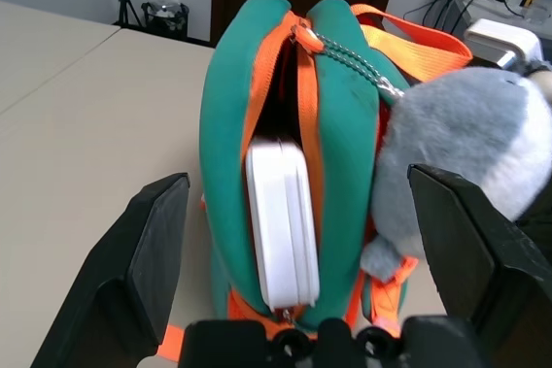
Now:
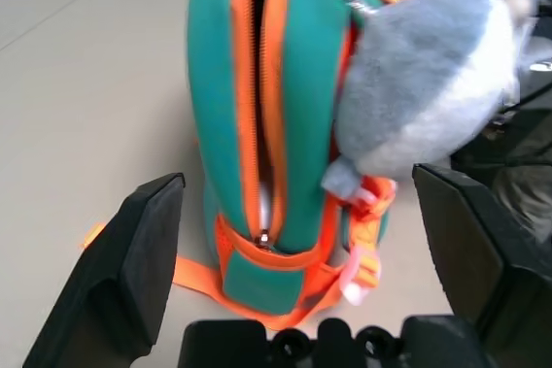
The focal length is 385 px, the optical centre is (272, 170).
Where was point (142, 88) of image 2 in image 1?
[146, 150]
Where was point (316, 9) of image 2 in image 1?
[346, 92]
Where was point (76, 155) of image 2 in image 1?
[81, 223]
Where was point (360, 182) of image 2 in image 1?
[399, 263]
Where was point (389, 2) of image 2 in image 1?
[413, 81]
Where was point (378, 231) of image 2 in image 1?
[399, 300]
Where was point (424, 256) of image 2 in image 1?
hidden
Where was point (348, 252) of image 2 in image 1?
[374, 325]
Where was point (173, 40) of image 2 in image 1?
[175, 100]
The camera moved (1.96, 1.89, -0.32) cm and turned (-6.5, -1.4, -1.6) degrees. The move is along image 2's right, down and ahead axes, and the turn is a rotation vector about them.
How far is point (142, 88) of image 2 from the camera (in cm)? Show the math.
Match in image 1: (146, 150)
Lens distortion: small
Corrected for the turn = (146, 150) rotated by (6.5, 1.4, 1.6) degrees = (156, 103)
Shift in y = 103 − 88 = 15 px
Pixels from centre = 103 − 170 = -67 px
Depth = (focal length × move down − pixels from centre × move ahead) / shift = (385 × 1.89 − (-67) × (-0.32)) / 15 = (727.65 − 21.44) / 15 = 706.21 / 15 = 47.1 cm
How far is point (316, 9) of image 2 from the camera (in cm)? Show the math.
Match in image 1: (346, 92)
Lens distortion: small
Corrected for the turn = (346, 92) rotated by (6.5, 1.4, 1.6) degrees = (361, 47)
Shift in x = 361 − 316 = 45 px
Pixels from centre = 361 − 272 = 89 px
Depth = (focal length × move right − pixels from centre × move ahead) / shift = (385 × 1.96 − 89 × (-0.32)) / 45 = (754.6 − (-28.48)) / 45 = 783.08 / 45 = 17.4 cm
